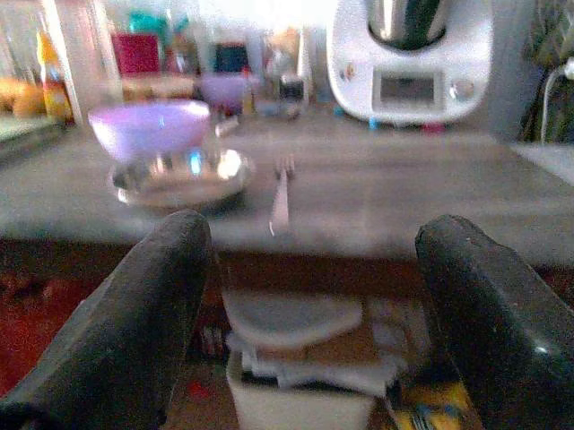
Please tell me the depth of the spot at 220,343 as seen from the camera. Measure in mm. 928
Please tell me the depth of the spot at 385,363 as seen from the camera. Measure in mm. 680
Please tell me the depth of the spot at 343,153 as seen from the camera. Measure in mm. 502
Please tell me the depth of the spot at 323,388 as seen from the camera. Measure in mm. 679
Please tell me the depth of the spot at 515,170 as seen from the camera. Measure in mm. 432
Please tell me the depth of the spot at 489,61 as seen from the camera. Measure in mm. 613
